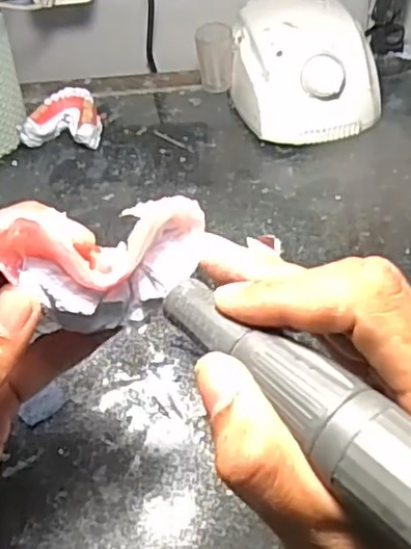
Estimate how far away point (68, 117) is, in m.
0.55
